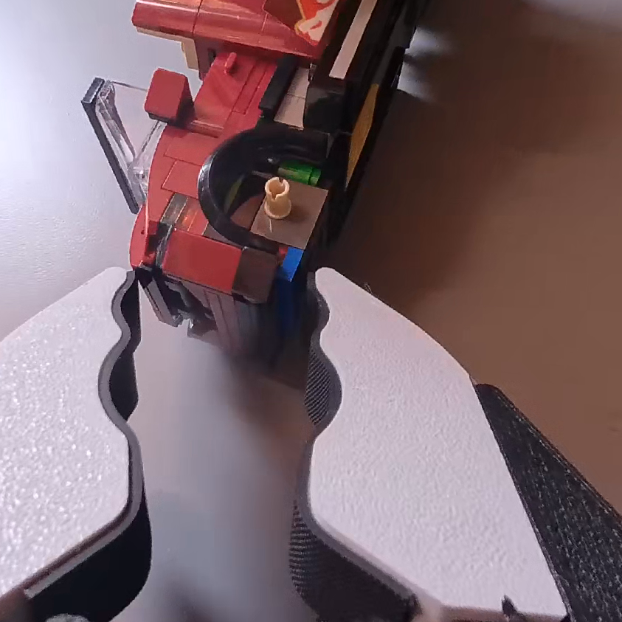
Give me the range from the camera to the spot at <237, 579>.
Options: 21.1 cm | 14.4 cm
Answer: 14.4 cm
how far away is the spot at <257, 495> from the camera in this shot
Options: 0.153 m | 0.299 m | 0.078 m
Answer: 0.153 m
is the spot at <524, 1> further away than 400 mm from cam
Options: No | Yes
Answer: No
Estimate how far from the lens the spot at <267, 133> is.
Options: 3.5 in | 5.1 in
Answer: 5.1 in
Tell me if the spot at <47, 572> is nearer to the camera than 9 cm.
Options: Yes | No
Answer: Yes
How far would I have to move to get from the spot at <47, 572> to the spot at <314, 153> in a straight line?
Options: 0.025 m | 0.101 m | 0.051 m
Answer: 0.101 m
